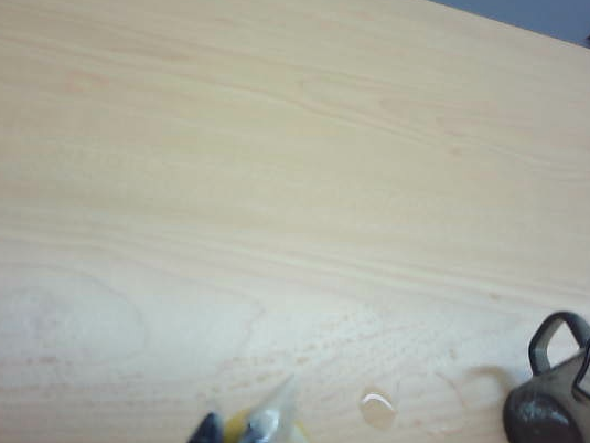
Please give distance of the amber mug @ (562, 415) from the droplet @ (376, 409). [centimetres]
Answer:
About 8.0 centimetres, straight-line.
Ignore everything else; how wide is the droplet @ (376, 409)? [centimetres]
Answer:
My estimate is 1.8 centimetres.
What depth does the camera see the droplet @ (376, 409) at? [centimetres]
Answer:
23.3 centimetres or so.
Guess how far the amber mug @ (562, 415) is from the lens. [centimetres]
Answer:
The amber mug @ (562, 415) sits about 21.9 centimetres away.
